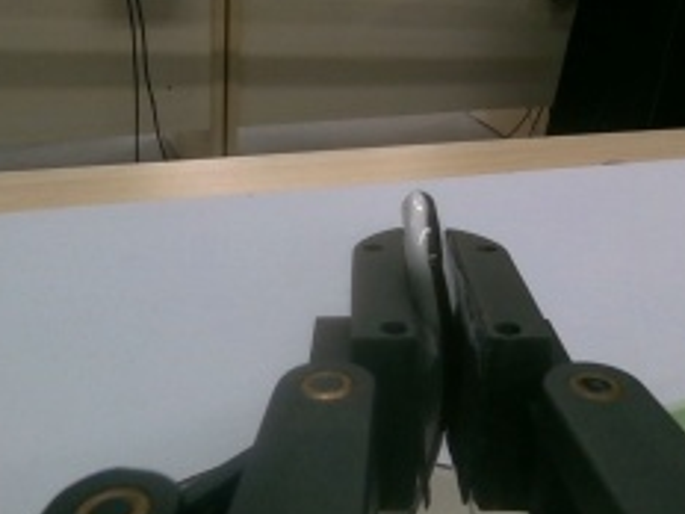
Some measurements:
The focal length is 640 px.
Need the farther of the spot at 81,19 and the spot at 13,412 from the camera. Answer in JSON. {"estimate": "spot at 81,19"}
Which of the spot at 467,246 and the spot at 143,19 is at the greater distance from the camera? Answer in JSON. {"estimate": "spot at 143,19"}
Compare the depth of the spot at 178,317 and the spot at 258,78; which is closer to the camera? Answer in JSON. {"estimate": "spot at 178,317"}
What's the as-the-crow-flies distance from the spot at 81,19 to the spot at 36,143? Answer in feet. A rough figure will do. Answer in JSON. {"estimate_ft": 1}
Can you tell how far the spot at 36,143 is from the camera? Answer in feet. A rough figure will do. Answer in JSON. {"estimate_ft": 4}
